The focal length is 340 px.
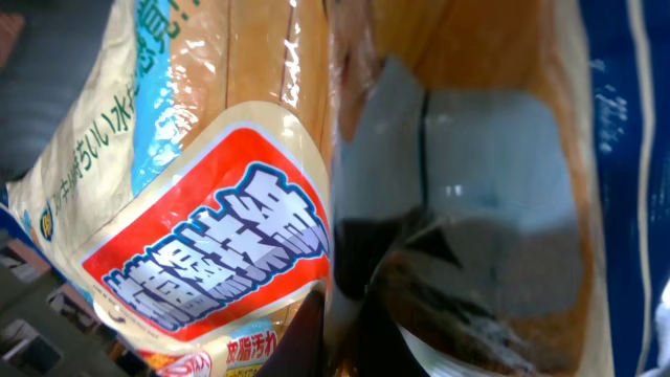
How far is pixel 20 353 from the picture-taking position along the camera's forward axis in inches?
5.61

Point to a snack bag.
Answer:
(209, 241)

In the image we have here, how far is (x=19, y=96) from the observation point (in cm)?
11.9

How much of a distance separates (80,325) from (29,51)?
12.3 cm

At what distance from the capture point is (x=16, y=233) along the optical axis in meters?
0.15

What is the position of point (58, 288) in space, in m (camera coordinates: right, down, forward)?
(-0.130, 0.047, 0.158)

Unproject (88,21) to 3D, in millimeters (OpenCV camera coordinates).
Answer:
(-75, -51, 102)

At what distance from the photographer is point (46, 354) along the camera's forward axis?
0.15 m

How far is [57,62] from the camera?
0.11 meters

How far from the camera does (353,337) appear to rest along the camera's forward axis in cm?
7.6

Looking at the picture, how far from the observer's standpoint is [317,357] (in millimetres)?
66

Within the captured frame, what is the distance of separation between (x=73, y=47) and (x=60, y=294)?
0.12 meters

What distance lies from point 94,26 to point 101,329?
140 millimetres

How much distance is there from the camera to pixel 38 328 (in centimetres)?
14.9
